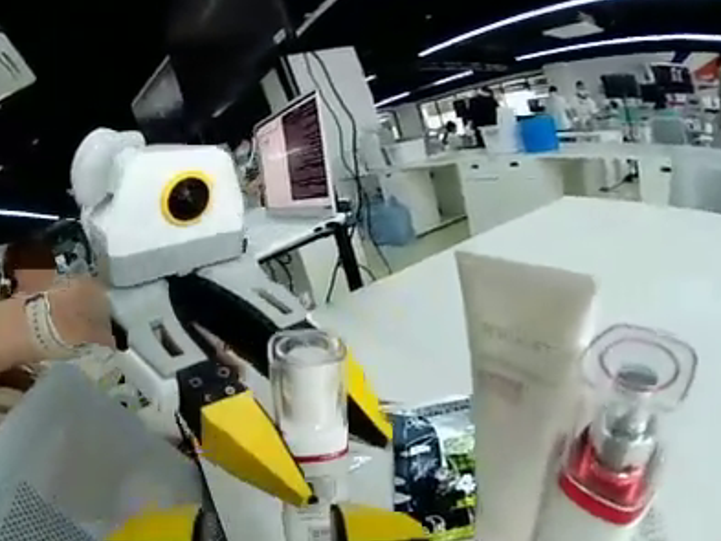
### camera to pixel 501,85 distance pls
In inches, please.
204 in from the camera.

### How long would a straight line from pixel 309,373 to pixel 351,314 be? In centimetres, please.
49 cm or so.

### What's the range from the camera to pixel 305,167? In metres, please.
Somewhere near 0.74 m.

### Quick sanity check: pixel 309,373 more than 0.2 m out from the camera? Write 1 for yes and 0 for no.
0

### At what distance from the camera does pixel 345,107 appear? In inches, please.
The camera is 161 in from pixel 345,107.

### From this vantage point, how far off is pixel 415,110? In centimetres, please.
548 cm.

